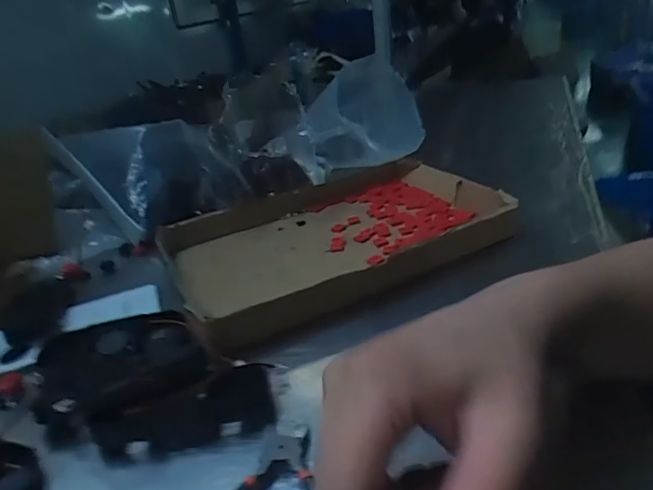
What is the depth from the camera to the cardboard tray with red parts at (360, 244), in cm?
51.9
